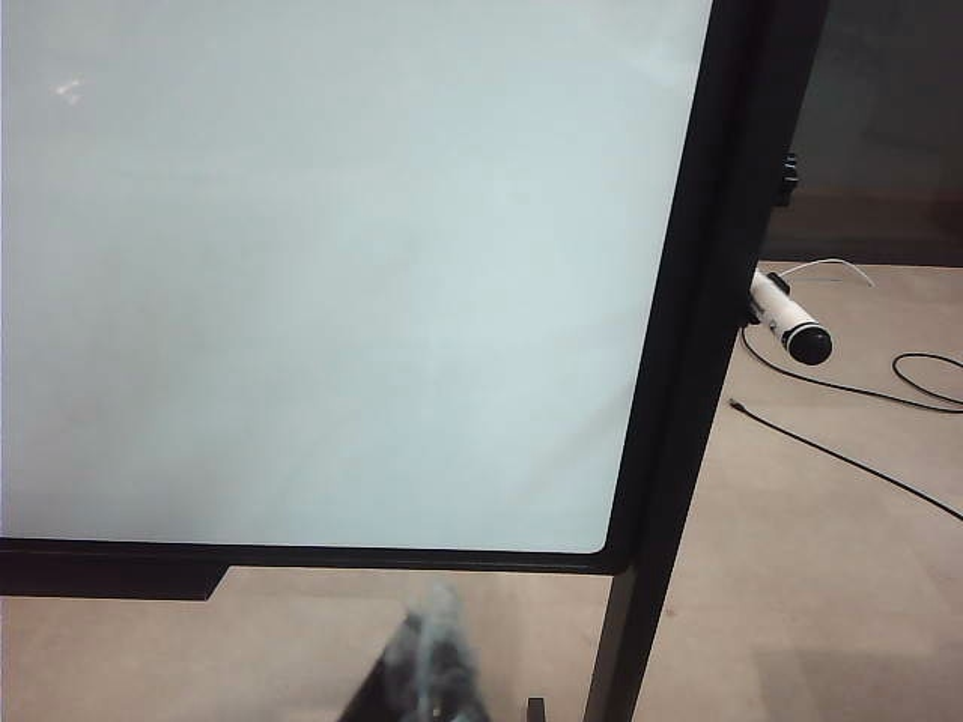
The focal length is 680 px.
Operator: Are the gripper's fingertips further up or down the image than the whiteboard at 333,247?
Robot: down
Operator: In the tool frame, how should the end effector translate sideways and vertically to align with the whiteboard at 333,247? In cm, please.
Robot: left by 6.2 centimetres; down by 2.9 centimetres
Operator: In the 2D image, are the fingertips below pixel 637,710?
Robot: no
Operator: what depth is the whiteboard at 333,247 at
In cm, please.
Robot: 28.9 centimetres
